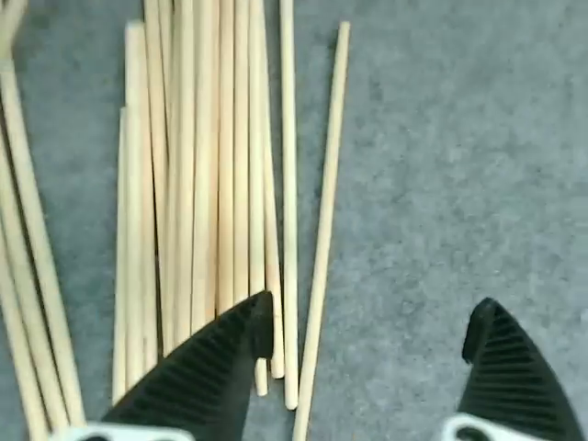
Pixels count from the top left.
> Estimate depth: pixel [140, 114]. (in m)
0.173 m.
> Estimate depth: pixel [175, 410]. (in m)
0.083 m.
> Estimate depth: pixel [209, 36]. (in m)
0.179 m.
